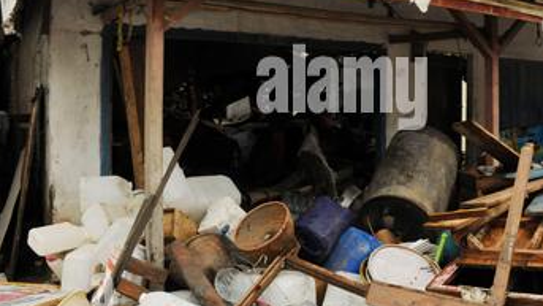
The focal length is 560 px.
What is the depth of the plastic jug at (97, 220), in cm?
564.1
